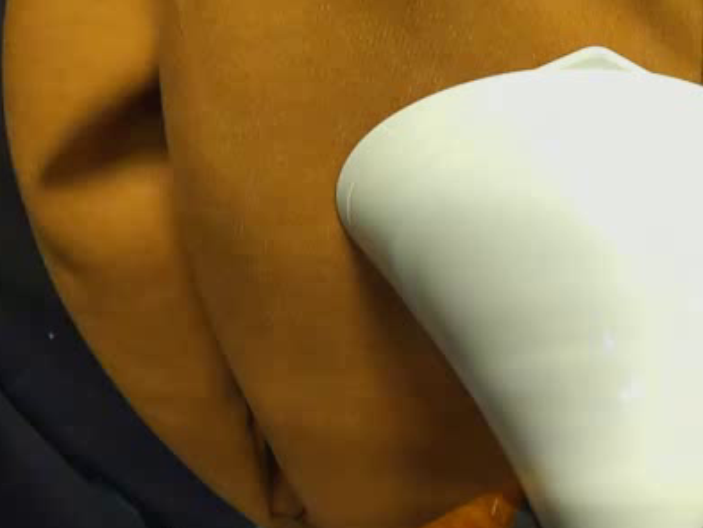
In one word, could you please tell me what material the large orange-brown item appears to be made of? Fabric
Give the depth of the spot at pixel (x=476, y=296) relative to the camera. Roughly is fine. 0.11 m or so.
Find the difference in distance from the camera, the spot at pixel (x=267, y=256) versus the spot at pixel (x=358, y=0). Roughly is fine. The spot at pixel (x=267, y=256) is 0.04 m farther back.
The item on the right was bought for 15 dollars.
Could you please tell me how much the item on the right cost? It cost 15 dollars.
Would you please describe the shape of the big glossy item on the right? Flared, with a rounded, wider top
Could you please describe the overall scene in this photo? A glossy white object, which looks like a handheld garment steamer, is seen close up over folded orange-brown fabric. The fabric has soft creases and shadows, and a dark area is visible along the left side. A bit of something shiny and orange shows at the bottom edge.
